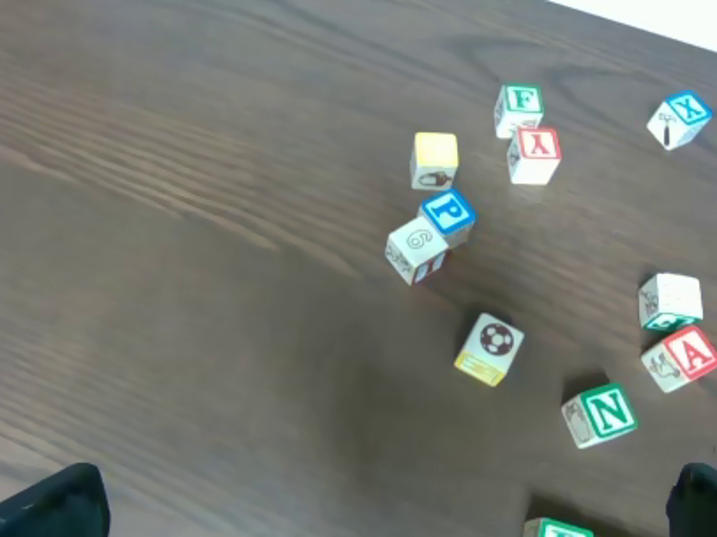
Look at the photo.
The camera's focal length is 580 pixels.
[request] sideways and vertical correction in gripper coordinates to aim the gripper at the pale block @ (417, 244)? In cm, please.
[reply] Right 2.2 cm / down 6.5 cm.
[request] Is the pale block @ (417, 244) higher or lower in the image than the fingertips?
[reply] Higher.
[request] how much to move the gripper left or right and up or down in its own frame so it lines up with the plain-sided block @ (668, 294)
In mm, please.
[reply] Right 190 mm / down 95 mm.
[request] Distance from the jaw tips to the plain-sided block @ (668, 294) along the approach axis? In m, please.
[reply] About 0.274 m.
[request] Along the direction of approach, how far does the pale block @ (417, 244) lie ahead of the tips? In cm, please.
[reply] About 28.7 cm.
